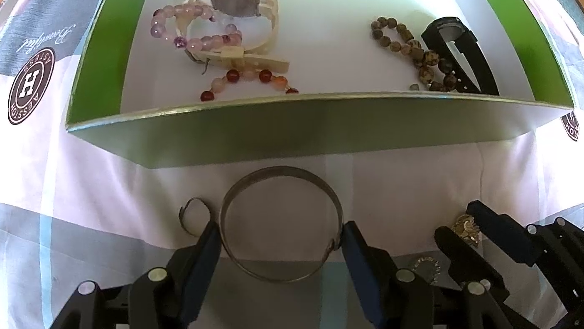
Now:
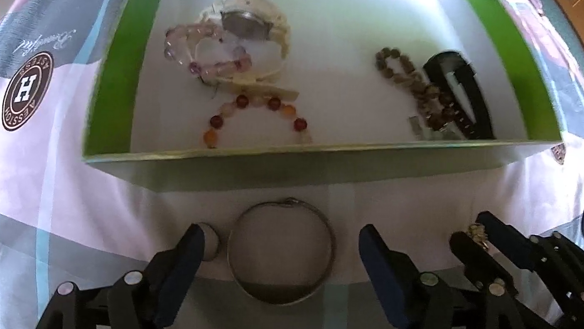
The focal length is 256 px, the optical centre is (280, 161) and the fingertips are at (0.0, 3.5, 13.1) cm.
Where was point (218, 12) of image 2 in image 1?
out of view
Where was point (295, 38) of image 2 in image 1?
[285, 13]
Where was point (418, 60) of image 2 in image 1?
[416, 30]
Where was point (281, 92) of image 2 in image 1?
[271, 63]
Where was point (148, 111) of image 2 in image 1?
[139, 88]
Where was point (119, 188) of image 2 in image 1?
[114, 166]
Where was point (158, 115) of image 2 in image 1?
[150, 93]
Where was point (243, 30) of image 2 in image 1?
[233, 8]
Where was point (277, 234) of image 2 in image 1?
[272, 207]
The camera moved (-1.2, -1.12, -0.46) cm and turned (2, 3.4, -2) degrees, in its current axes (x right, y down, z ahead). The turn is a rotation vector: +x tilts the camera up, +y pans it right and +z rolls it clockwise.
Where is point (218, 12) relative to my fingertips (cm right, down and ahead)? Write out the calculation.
In image 1: out of view, so can't triangulate
Depth by eye ≈ 13.2 cm
Right of the camera ≈ -3.7 cm
Down from the camera ≈ -9.0 cm
Offset = (right, down, depth) − fingertips = (-3.7, -9.0, 13.2) − (0.0, 3.5, 13.1) = (-3.7, -12.5, 0.1) cm
Is that point where the fingertips would close? no
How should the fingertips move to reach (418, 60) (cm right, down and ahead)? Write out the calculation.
In image 1: (416, 30)
Lens distortion: too large to triangulate
Depth by eye ≈ 17.7 cm
Right of the camera ≈ 11.3 cm
Down from the camera ≈ -8.3 cm
Offset = (right, down, depth) − fingertips = (11.3, -8.3, 17.7) − (0.0, 3.5, 13.1) = (11.3, -11.8, 4.6) cm
Is that point where the fingertips would close? no
